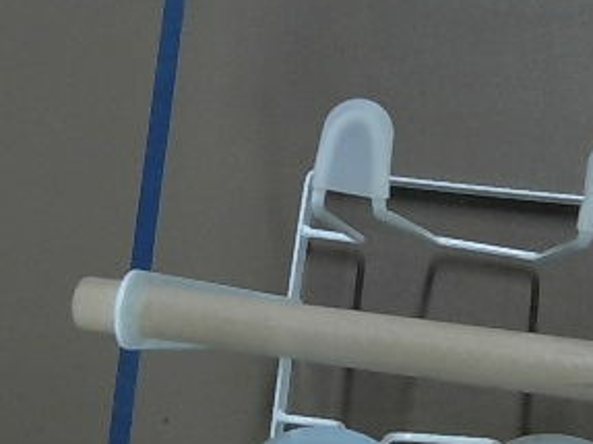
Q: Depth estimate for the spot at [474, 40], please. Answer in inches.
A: 15.8 inches.
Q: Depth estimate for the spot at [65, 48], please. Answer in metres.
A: 0.450 metres.
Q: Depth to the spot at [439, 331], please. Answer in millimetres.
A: 218 millimetres.
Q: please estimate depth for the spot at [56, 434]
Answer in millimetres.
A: 425 millimetres.
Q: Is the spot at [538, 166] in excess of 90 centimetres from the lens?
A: No.
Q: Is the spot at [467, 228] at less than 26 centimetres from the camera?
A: No.
